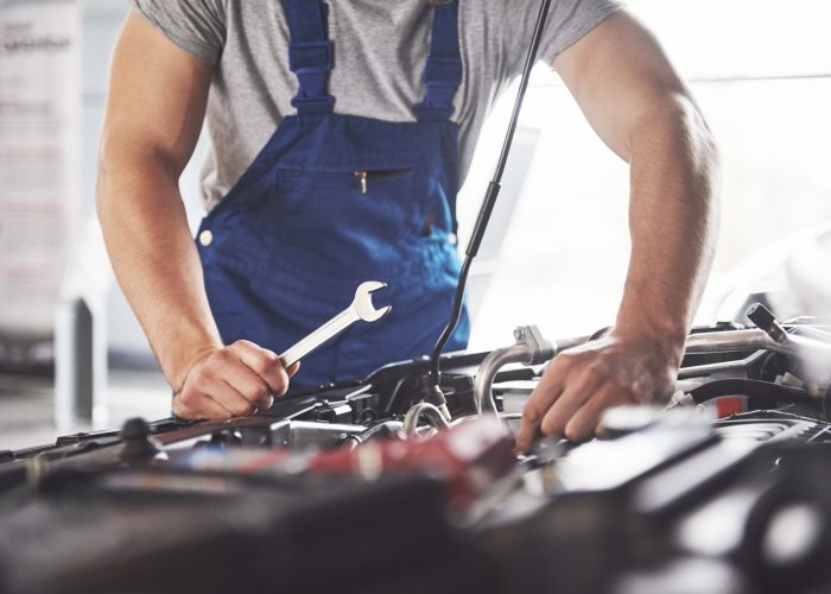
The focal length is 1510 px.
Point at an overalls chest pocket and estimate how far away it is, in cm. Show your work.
Position in the image: (349, 202)
Opposite edges: (274, 206), (426, 197)
Size in pixels = √((426 − 274)² + (206 − 197)²) = 152 px
Physical size ≈ 18.6 cm
Distance from the camera = focal length × physical size ÷ size in pixels = 1510 × 18.6 ÷ 152 = 184.8 cm
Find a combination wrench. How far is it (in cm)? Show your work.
Position in the image: (340, 322)
Opposite edges: (283, 362), (386, 285)
Size in pixels = √((386 − 283)² + (362 − 285)²) = 129 px
Physical size ≈ 12.5 cm
Distance from the camera = focal length × physical size ÷ size in pixels = 1510 × 12.5 ÷ 129 = 146.3 cm
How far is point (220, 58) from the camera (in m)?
1.851
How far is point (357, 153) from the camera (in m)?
1.838
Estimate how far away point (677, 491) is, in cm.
100.4
